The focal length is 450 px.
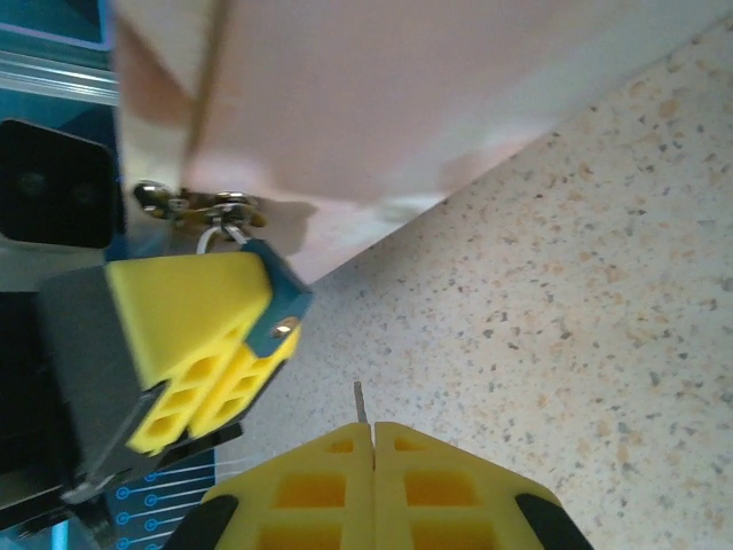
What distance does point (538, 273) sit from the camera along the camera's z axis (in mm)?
137

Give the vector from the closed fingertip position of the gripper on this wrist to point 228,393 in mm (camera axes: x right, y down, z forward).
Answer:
(-44, 0, 44)

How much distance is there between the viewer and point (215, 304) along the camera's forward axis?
0.115 metres

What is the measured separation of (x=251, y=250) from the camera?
4.91 inches

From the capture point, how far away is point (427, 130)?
4.01 inches

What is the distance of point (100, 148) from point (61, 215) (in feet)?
0.105

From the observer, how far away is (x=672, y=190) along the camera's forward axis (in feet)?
0.336

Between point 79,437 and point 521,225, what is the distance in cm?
14.2

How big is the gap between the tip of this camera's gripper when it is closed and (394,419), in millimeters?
124

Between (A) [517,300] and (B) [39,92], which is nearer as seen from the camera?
(A) [517,300]

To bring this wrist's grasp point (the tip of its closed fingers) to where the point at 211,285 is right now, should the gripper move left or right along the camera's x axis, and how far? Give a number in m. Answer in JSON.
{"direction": "left", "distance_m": 0.042}

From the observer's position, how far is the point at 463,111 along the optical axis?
9.7 centimetres

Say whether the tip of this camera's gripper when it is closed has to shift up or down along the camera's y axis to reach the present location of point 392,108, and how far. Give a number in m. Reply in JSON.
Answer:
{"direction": "up", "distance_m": 0.070}

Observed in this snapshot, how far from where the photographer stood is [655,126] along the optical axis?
0.347 feet

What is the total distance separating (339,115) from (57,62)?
0.859m

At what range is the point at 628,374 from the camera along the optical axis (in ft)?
0.366

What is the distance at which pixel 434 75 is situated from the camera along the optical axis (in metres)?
0.083

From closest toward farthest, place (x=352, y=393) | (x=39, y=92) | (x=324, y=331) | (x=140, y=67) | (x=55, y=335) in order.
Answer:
1. (x=140, y=67)
2. (x=55, y=335)
3. (x=352, y=393)
4. (x=324, y=331)
5. (x=39, y=92)

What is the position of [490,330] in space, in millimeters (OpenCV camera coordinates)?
(42, 18, 155)

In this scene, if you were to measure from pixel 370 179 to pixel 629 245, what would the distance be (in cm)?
6.8

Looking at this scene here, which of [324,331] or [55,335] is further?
[324,331]

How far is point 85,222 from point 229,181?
8.7cm

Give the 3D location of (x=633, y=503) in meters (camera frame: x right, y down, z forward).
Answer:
(0.066, 0.056, 0.110)

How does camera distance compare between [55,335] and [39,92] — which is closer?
[55,335]

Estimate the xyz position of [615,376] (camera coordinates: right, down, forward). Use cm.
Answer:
(6.4, 2.5, 11.5)

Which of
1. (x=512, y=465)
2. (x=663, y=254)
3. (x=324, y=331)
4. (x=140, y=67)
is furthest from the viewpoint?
(x=324, y=331)

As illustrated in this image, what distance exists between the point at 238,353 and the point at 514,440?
0.092 metres
